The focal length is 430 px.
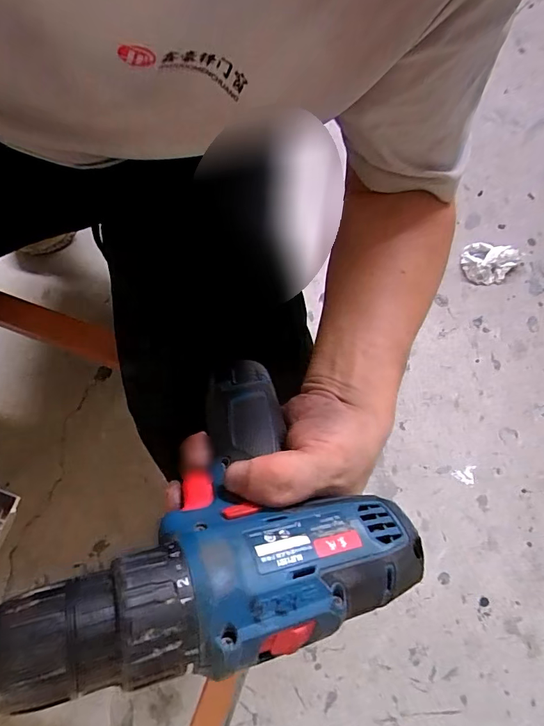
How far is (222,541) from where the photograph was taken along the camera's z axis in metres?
0.17

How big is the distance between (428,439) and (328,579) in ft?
1.81

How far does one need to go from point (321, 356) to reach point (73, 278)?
618 millimetres

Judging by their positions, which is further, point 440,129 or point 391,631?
point 391,631

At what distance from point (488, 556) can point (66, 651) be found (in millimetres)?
638

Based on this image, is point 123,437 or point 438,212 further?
point 123,437

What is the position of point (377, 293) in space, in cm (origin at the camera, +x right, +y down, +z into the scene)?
(7.9, -5.2, 31.9)

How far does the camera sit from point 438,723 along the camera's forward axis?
0.57 meters

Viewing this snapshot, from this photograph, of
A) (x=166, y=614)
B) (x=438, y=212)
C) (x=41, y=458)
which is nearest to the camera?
(x=166, y=614)

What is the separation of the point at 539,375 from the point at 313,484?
69.3cm

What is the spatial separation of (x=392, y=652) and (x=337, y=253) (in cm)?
55.3

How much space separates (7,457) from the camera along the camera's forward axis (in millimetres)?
673

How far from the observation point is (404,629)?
1.977 ft

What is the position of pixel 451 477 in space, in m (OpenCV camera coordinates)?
(0.282, 0.180, 0.672)

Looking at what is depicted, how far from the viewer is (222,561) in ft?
0.54

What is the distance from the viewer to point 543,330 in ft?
2.56

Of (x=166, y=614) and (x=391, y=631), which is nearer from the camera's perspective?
(x=166, y=614)

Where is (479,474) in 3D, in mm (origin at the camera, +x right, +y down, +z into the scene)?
(321, 173, 664)

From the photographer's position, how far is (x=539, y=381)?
73.7 cm

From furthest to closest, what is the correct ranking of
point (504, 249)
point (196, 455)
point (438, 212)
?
point (504, 249) > point (438, 212) > point (196, 455)

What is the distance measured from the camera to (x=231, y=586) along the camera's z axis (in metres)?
0.16

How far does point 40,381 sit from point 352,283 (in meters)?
0.59

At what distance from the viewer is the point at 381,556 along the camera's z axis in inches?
7.33
